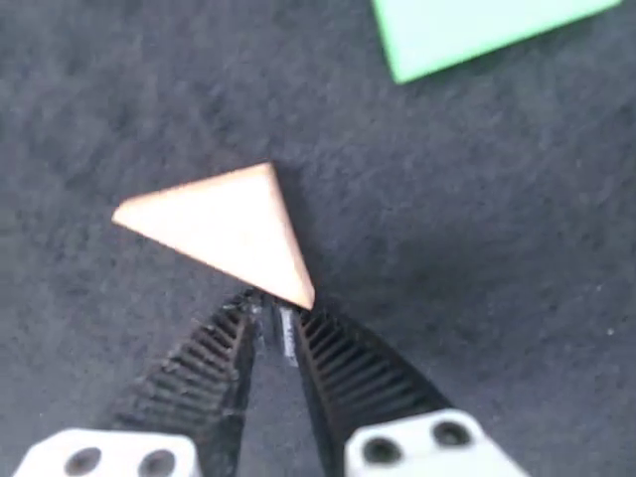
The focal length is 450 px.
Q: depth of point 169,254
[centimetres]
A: 10.6 cm
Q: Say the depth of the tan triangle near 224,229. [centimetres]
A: 9.4 cm
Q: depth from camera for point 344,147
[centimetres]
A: 9.1 cm
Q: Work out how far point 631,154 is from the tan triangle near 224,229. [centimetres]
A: 8.2 cm
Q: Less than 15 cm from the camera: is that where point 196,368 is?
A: yes
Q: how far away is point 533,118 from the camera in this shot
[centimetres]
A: 8.6 cm
